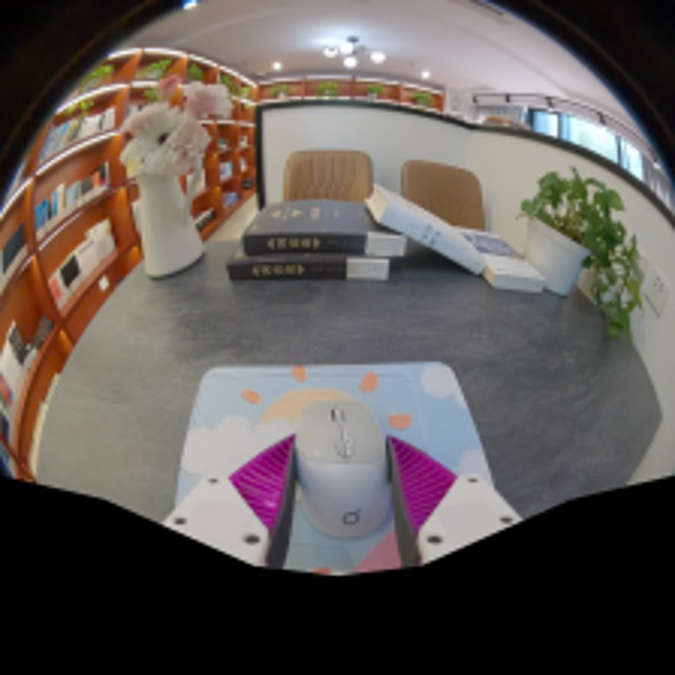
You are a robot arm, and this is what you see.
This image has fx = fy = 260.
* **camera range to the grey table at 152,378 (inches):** 9
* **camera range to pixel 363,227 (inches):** 14
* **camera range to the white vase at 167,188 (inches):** 12
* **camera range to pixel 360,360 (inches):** 10
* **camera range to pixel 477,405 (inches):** 9
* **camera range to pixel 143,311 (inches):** 12
